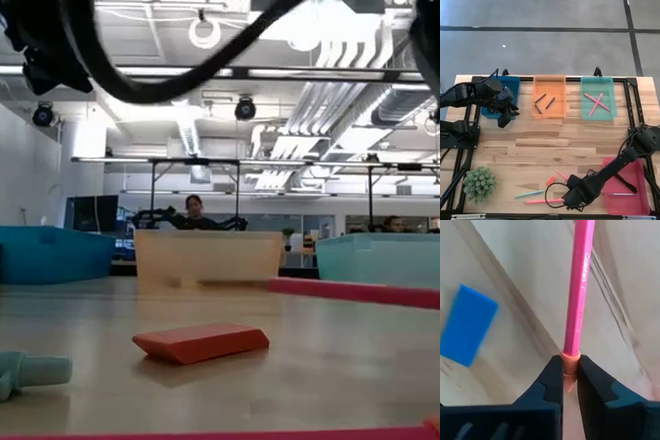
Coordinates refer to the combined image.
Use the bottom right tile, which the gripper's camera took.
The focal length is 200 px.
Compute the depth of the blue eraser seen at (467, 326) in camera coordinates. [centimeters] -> 11.3
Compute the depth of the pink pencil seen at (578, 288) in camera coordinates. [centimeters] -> 8.6
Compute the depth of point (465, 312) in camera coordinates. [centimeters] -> 10.9
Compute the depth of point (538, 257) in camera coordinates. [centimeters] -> 10.0
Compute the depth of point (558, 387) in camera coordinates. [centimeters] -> 6.9
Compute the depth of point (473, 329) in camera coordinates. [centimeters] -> 11.4
